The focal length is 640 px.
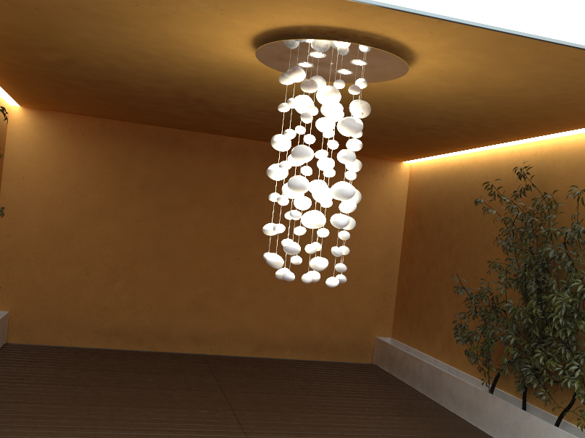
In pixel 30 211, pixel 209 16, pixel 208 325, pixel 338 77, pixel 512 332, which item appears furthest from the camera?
pixel 208 325

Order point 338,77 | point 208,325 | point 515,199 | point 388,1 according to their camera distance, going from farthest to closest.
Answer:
point 208,325
point 515,199
point 338,77
point 388,1

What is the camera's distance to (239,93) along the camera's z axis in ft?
19.2

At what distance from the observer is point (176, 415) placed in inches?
231

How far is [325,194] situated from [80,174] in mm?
4952

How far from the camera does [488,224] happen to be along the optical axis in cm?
724

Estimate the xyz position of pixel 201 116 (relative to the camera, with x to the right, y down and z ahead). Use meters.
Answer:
(-1.04, -1.17, 7.37)

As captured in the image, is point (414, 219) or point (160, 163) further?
point (414, 219)

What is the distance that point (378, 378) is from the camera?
833 centimetres

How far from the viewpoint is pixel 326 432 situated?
5.83m

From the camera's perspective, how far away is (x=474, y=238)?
7509 millimetres

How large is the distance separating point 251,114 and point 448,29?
357cm

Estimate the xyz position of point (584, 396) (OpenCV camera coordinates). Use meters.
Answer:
(2.36, 1.43, 5.13)

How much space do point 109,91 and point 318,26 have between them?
11.1 ft

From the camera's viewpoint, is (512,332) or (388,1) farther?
(512,332)

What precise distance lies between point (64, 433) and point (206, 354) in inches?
147

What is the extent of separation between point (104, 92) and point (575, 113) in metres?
4.43

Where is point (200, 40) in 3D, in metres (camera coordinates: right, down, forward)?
(-0.61, -1.18, 4.28)

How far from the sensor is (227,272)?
29.0 feet

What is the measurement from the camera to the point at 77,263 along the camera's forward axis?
8.36 metres

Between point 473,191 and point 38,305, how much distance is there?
18.5 ft

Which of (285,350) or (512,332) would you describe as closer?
(512,332)

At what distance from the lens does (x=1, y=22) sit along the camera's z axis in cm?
441
